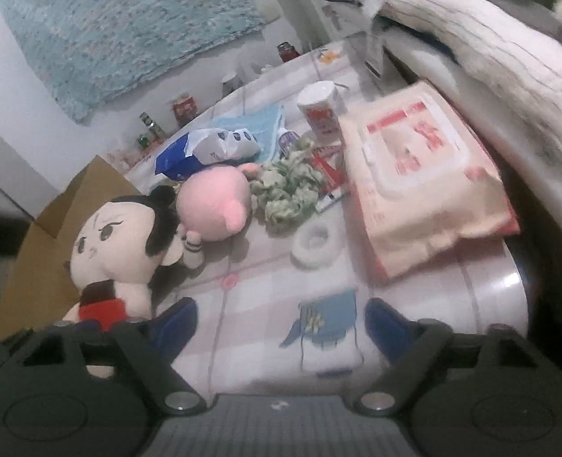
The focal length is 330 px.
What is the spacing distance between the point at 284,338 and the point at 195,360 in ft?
0.325

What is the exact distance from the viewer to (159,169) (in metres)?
0.364

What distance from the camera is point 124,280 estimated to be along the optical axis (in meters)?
0.329

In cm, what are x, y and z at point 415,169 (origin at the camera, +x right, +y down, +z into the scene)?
(10.5, -4.6, 24.1)

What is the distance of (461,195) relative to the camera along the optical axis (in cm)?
20.9

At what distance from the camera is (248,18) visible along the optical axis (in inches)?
60.37

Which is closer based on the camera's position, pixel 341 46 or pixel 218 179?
pixel 218 179

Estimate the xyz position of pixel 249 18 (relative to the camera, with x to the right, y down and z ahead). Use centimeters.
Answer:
(-16.9, -113.0, 153.0)

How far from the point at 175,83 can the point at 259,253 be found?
1.746 m

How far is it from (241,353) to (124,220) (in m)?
0.200

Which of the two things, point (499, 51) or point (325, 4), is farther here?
point (325, 4)

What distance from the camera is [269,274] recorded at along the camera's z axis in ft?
1.067

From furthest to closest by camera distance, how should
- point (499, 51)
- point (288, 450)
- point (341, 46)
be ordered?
point (341, 46) → point (499, 51) → point (288, 450)

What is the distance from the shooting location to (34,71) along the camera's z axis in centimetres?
143.6

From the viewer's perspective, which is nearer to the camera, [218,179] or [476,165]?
[476,165]

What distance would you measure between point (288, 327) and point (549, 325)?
0.209 metres

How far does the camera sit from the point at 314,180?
0.330m

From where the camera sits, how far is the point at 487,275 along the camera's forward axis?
21.0 centimetres

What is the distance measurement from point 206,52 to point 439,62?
5.582ft

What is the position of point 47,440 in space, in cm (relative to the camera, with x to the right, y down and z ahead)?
(-4.0, 3.7, 3.8)

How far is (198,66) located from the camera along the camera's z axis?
1701 millimetres

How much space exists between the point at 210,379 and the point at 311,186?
0.212 metres

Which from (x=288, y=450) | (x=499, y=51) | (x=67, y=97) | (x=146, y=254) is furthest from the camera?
(x=67, y=97)
